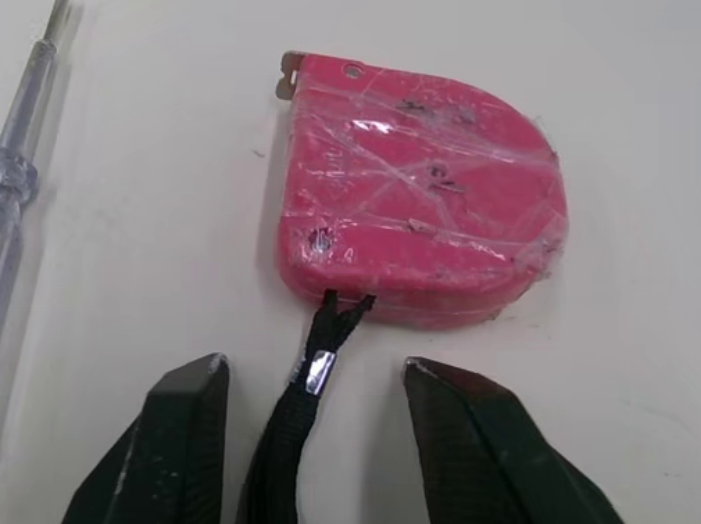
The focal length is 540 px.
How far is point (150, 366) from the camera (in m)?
0.10
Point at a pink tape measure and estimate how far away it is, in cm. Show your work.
Position in the image: (422, 203)
Edges: (286, 175), (565, 229)
Size in the image = sqrt((565 - 286)^2 + (229 - 175)^2) = 284 px
True size: about 5.7 cm
Depth = focal length * true size / size in the image = 540 * 5.7 / 284 = 10.8 cm
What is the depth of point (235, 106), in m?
0.14
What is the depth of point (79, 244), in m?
0.12
